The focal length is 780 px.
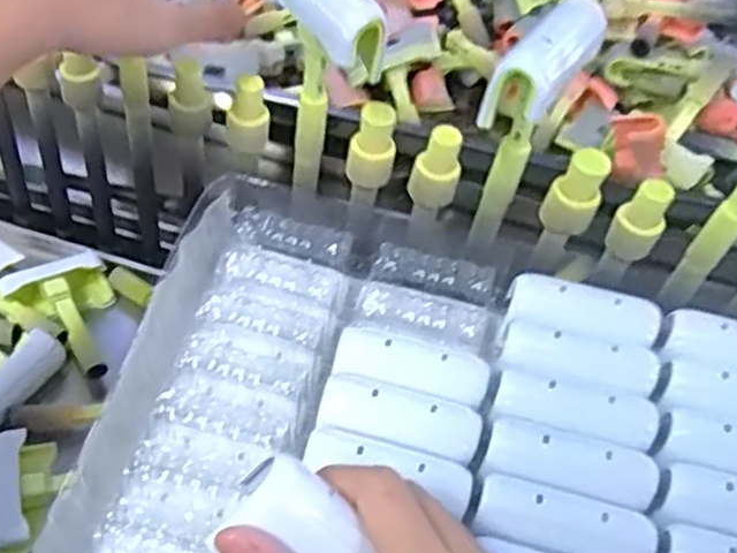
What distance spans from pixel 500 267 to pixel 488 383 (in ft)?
0.35

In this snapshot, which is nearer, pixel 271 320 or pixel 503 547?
pixel 503 547

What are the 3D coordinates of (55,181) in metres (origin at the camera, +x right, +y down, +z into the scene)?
(-0.249, -0.076, 0.610)

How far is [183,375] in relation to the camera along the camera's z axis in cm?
36.5

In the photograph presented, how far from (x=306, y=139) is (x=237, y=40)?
0.820 feet

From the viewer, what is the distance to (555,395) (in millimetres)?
389

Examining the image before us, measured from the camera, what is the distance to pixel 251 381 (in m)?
0.37

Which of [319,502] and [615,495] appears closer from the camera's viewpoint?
[319,502]

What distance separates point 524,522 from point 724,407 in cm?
12.4

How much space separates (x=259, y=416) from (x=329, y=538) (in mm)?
108

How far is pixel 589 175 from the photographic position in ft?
1.43

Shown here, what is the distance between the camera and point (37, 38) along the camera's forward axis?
0.34 meters

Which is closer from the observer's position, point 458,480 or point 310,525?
point 310,525

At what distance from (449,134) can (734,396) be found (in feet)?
0.64

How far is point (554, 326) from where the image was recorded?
16.33 inches

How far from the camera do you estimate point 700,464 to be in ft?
1.24

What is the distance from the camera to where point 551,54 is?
383 millimetres

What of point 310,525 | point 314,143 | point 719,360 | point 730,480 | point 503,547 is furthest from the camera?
point 314,143

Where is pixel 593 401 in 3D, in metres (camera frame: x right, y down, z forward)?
(0.107, 0.061, 0.388)

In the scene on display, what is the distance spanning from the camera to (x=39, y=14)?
33.4 cm

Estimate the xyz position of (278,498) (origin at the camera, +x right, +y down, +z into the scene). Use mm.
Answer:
(-31, 75, 258)

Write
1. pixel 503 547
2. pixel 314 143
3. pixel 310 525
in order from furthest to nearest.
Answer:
pixel 314 143 → pixel 503 547 → pixel 310 525

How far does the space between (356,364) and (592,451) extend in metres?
0.12
